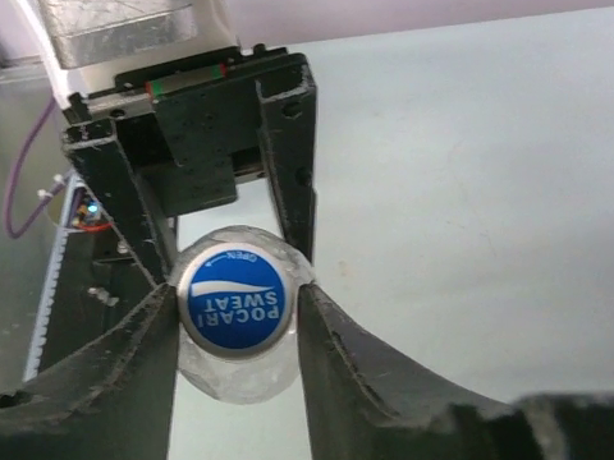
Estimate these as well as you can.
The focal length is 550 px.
1. how far is it point x=193, y=23 to point x=541, y=129
(in cm) A rough figure will do.
58
2. Range to point x=479, y=245, in cm? A rough figure will do.
55
3. So how far is point x=164, y=417 from point x=531, y=290, in cm? A rough figure will do.
47
4. Which one is closer to the lens, point x=541, y=129 or point x=310, y=7, in this image?
point x=541, y=129
5. Next: point x=394, y=389 or point x=531, y=290, which is closer to the camera?
point x=394, y=389
